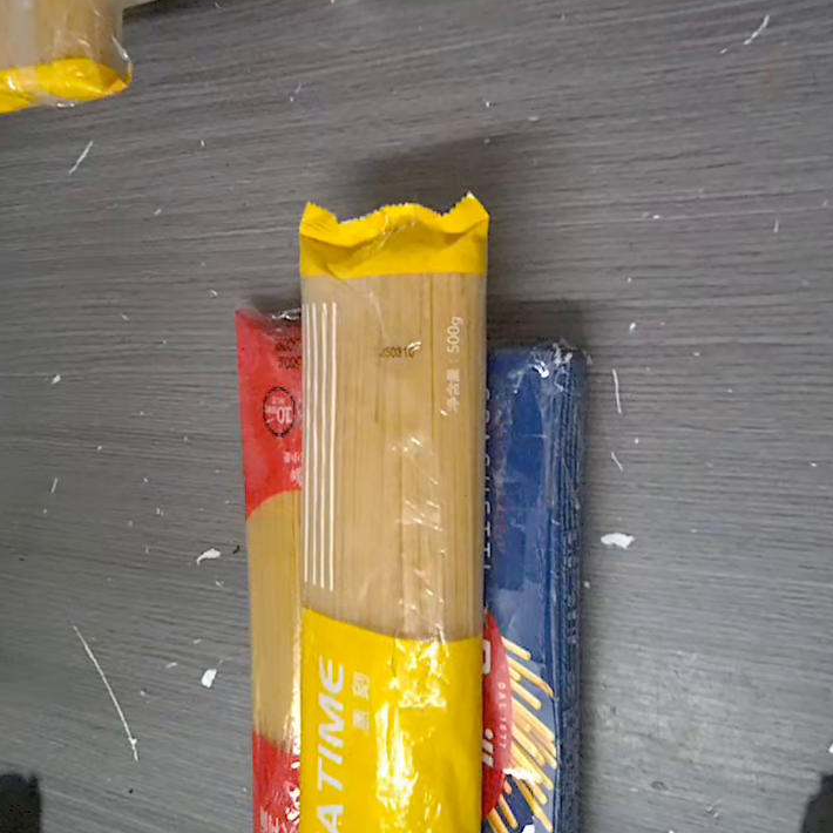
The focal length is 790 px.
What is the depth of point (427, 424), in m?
0.301
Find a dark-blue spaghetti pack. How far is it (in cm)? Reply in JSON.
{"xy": [536, 376], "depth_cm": 30.8}
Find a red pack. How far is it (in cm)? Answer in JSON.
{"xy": [263, 332], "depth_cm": 37.2}
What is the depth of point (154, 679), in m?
0.440
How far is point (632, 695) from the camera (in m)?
0.329
